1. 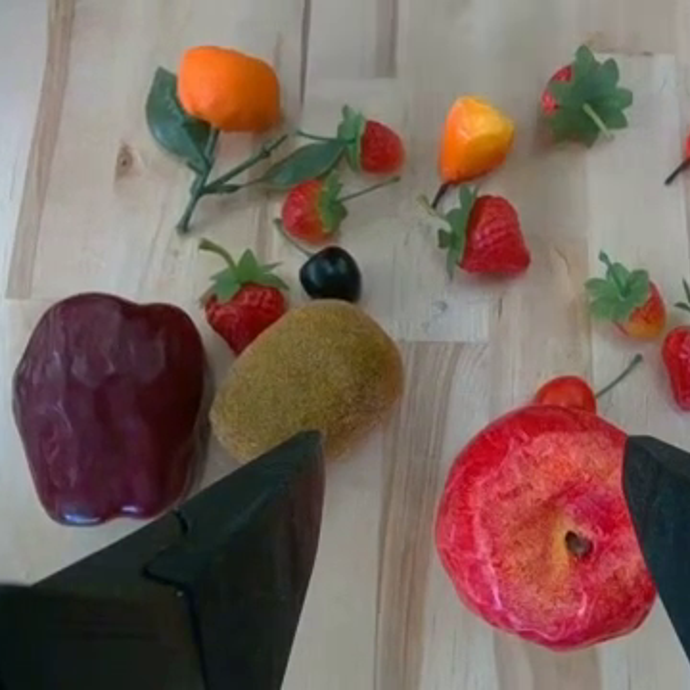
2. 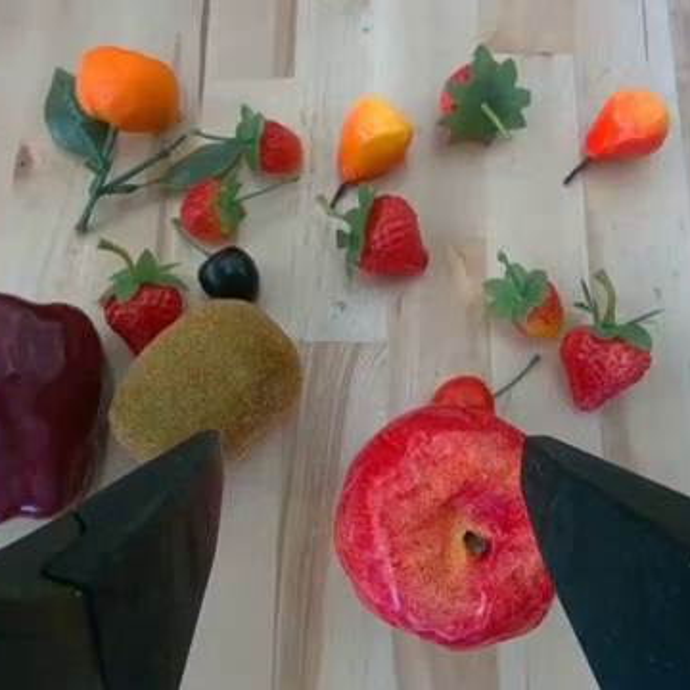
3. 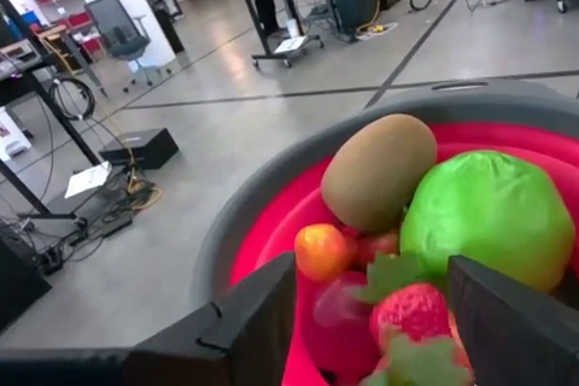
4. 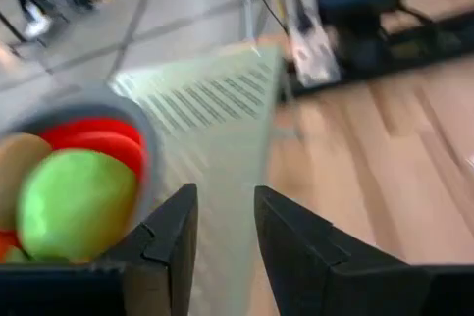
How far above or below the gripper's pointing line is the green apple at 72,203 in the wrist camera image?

3.7 cm down

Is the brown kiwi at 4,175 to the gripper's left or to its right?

Left

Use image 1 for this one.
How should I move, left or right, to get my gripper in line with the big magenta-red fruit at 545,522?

Right

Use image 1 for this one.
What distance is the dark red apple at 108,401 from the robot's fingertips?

15.1 cm

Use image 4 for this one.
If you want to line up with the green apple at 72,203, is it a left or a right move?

Left

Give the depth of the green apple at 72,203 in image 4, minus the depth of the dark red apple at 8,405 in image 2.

-3.1 cm

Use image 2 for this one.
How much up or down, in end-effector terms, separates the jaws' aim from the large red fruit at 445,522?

5.6 cm down

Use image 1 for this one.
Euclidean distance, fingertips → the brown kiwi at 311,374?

11.3 cm

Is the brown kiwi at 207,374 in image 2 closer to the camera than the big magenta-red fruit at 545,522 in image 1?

No

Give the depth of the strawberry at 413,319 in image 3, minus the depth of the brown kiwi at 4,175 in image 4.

-7.1 cm

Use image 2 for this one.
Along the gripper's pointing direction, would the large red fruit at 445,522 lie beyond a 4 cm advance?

Yes

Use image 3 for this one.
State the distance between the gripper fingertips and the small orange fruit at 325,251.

8.9 cm

